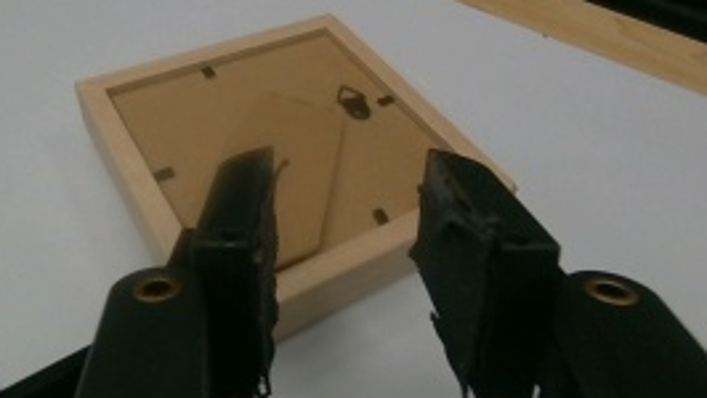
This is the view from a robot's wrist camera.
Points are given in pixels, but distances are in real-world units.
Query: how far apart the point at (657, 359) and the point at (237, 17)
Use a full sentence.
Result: The real-world distance between the point at (657, 359) and the point at (237, 17) is approximately 11.3 inches.
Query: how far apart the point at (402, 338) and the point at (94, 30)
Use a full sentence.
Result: The real-world distance between the point at (402, 338) and the point at (94, 30) is approximately 8.5 inches.
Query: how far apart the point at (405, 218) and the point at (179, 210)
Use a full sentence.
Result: The real-world distance between the point at (405, 218) and the point at (179, 210) is approximately 2.9 inches.
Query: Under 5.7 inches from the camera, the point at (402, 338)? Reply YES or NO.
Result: NO.
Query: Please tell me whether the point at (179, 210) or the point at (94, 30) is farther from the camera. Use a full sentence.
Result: Between the point at (179, 210) and the point at (94, 30), the greater distance from the camera belongs to the point at (94, 30).
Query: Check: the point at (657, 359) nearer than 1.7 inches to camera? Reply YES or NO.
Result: NO.
